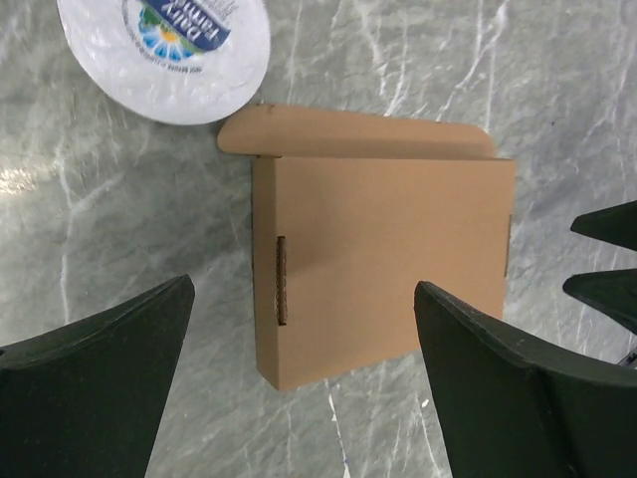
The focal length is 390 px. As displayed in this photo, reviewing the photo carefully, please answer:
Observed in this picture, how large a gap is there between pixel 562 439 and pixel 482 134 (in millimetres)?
304

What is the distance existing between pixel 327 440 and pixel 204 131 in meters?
0.226

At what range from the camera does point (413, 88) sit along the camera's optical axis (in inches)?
11.10

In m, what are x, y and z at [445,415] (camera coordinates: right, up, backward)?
(0.038, -0.051, -0.113)

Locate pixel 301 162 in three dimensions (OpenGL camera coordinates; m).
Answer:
(-0.008, 0.041, -0.204)

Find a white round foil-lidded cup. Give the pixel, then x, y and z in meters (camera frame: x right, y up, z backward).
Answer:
[165, 49], at (-0.055, 0.070, -0.141)

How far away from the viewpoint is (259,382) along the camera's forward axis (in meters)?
0.247

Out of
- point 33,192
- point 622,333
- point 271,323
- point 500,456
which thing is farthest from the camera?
point 622,333

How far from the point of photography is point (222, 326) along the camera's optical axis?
230mm

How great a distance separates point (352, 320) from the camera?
0.235 meters

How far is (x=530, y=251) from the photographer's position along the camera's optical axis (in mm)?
380

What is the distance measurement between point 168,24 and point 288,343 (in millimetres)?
160

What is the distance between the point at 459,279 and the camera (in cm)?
27.7

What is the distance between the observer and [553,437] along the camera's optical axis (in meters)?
0.063

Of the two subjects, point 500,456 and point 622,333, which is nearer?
point 500,456

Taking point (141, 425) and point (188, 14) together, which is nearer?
point (141, 425)

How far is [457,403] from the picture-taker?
103mm

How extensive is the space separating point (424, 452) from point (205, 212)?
279mm
